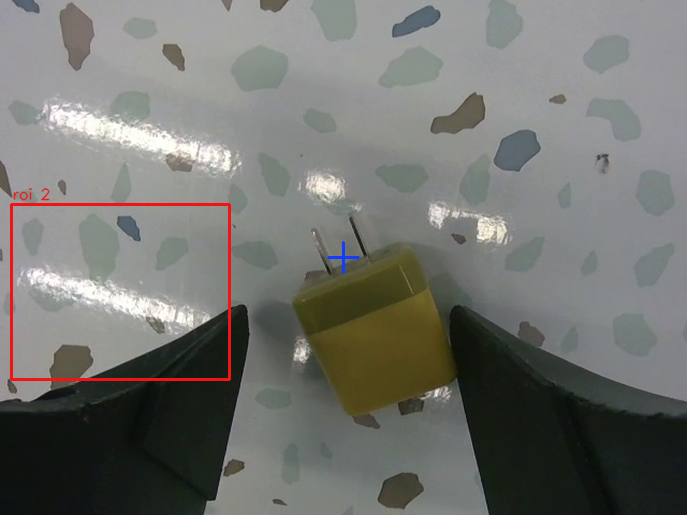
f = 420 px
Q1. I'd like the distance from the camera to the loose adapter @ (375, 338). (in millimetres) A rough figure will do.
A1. 132mm

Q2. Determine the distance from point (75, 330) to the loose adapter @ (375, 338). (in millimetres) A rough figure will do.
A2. 121mm

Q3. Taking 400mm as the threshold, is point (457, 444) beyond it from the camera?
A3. Nope

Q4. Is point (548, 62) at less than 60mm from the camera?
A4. Nope

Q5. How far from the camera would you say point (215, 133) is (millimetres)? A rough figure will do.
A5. 148mm

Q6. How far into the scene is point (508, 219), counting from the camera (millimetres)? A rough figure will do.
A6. 146mm

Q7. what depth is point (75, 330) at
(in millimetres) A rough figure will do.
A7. 165mm

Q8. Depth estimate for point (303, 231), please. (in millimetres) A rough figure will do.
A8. 152mm

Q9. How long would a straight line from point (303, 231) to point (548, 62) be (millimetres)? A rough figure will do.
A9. 100mm

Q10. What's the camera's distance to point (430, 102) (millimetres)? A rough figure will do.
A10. 142mm

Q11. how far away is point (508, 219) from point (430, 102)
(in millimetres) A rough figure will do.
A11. 48mm

